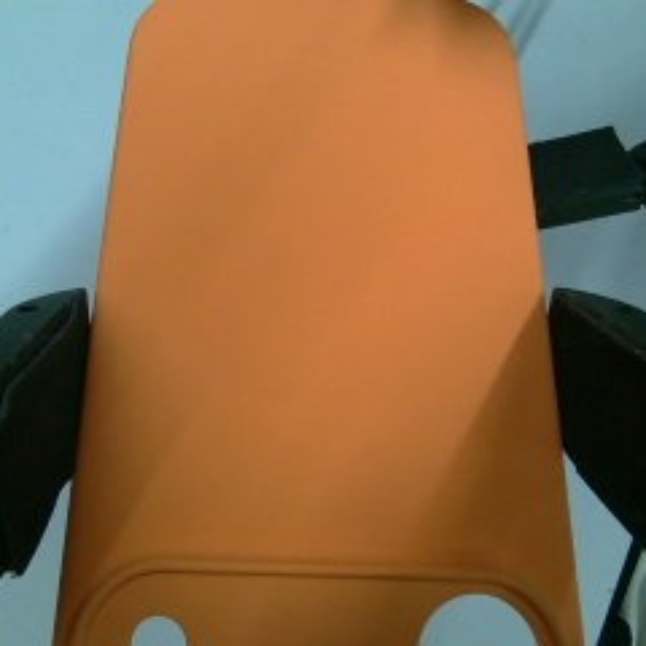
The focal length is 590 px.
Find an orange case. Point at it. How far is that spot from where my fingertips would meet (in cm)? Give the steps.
Where the fingertips would meet: at (332, 333), depth ≈ 11.2 cm
Orange case: at (321, 477), depth ≈ 8.3 cm
Forward = object depth - fingertip depth = 8.3 - 11.2 = -2.9 cm
Right of the fingertips ≈ -0.4 cm
Down from the fingertips ≈ 2.0 cm
Straight-line distance = √(forward² + right² + down²) = √((-2.9)² + (-0.4)² + 2.0²) = 3.5 cm
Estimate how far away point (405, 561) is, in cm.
8.2
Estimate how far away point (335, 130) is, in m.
0.10
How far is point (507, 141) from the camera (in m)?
0.10
